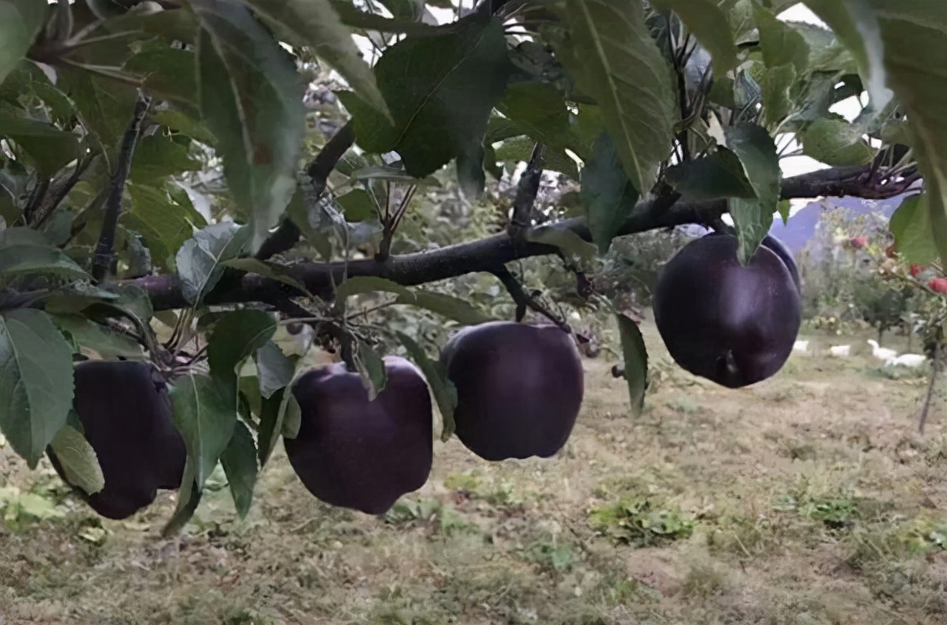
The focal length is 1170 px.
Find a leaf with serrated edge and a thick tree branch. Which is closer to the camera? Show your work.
Leaf with serrated edge: pixel (435, 93), depth ≈ 51.8 cm
Thick tree branch: pixel (504, 247), depth ≈ 62.5 cm
Comparison: 51.8 < 62.5
Closer to the camera: leaf with serrated edge
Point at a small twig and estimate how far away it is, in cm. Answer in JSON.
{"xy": [118, 191], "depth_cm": 65.1}
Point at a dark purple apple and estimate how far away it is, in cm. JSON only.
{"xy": [362, 435], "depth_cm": 66.0}
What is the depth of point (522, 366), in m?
0.687
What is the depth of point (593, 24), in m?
0.456
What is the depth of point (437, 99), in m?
0.521
